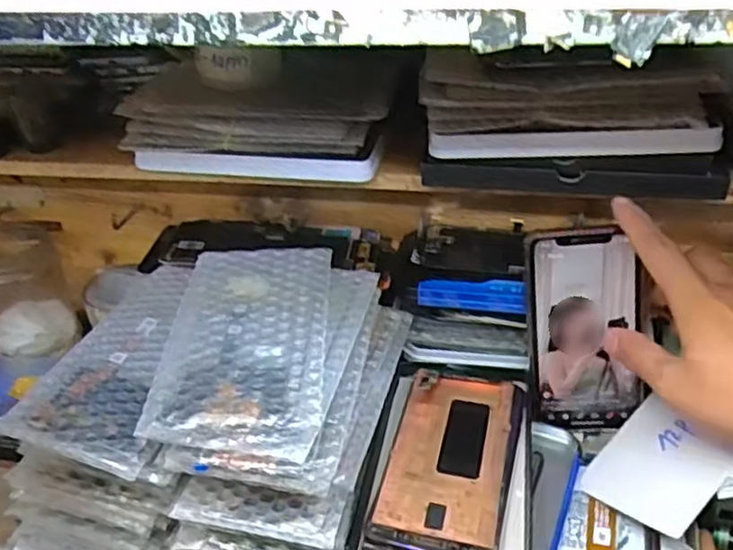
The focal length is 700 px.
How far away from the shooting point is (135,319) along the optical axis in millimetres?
455

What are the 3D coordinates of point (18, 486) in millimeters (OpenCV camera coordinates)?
(-210, 128, 418)

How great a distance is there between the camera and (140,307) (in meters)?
0.466

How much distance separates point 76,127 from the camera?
0.558m

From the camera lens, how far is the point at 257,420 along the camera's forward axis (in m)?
0.356

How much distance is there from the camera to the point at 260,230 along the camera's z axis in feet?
1.860

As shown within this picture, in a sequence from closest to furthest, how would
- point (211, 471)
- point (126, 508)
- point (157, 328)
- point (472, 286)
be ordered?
point (211, 471) → point (126, 508) → point (157, 328) → point (472, 286)

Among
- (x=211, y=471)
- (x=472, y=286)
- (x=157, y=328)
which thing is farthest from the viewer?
(x=472, y=286)

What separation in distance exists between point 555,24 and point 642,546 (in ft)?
1.100

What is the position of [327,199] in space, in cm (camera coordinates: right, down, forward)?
(-3.2, -6.1, 57.2)

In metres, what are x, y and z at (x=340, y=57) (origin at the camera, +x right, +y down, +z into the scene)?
(-0.018, -0.146, 0.469)

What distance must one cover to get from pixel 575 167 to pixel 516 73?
0.235ft

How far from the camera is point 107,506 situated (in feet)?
1.331

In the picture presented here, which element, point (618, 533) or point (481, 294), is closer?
point (618, 533)

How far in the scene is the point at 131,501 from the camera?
15.72 inches

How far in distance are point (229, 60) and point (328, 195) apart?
138 millimetres

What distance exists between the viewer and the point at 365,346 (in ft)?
1.433

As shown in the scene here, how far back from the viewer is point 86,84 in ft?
1.822

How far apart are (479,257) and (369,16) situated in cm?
29.6

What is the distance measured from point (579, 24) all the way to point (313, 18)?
88 mm

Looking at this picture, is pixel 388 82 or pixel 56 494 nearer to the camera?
pixel 56 494

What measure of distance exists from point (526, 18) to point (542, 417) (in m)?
0.344

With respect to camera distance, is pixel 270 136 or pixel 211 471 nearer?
pixel 211 471
